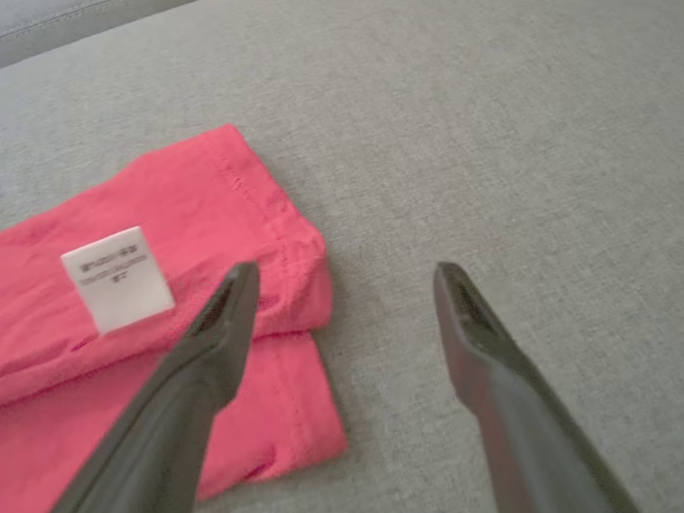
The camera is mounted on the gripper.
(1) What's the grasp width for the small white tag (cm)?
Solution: Edge to edge, the small white tag spans 2.7 centimeters.
